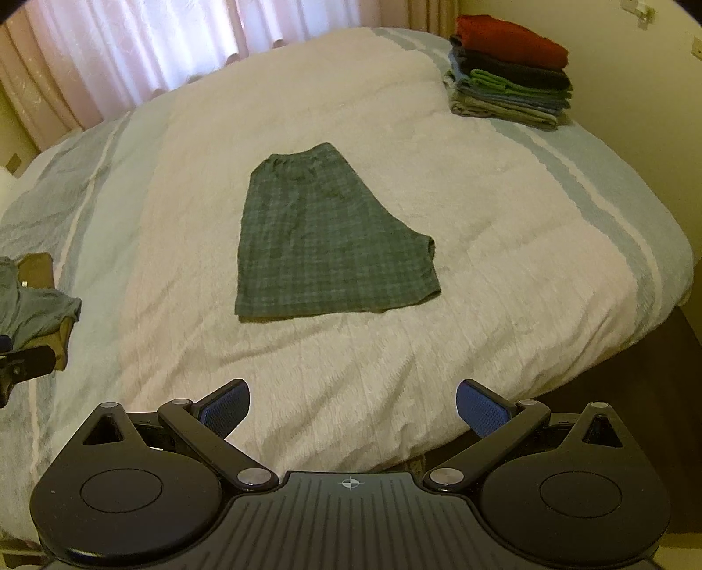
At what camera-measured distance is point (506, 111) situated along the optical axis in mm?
628

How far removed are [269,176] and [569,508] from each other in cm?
65.4

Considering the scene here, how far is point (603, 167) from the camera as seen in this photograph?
537mm

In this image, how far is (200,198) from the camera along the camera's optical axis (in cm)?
61.7

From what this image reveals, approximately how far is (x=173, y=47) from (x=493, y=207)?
6.178 feet

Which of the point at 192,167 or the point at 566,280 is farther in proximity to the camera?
the point at 192,167

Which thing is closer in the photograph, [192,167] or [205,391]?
[205,391]

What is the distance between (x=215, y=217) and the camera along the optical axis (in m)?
0.579

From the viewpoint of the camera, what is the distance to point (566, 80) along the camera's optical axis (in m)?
0.505

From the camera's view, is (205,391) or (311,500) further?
(205,391)

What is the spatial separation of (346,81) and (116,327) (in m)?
0.870

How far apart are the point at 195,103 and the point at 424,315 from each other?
3.485 feet

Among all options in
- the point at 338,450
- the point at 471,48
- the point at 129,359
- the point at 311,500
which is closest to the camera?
the point at 311,500

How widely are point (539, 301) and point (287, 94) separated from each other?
86.2 centimetres

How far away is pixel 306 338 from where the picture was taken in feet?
1.409

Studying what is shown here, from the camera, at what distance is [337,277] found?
46.6cm

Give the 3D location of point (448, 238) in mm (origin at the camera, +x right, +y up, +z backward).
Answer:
(163, 97, -483)

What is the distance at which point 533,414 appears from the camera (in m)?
0.078

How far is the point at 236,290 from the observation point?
0.480m

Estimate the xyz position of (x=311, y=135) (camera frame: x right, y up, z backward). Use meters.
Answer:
(-0.077, 0.383, -0.679)

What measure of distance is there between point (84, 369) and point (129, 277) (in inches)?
8.03

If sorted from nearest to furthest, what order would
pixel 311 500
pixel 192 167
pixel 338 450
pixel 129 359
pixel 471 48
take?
pixel 311 500 → pixel 338 450 → pixel 129 359 → pixel 471 48 → pixel 192 167

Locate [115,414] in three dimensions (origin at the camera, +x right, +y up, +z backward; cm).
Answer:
(-6.5, -3.2, -7.0)
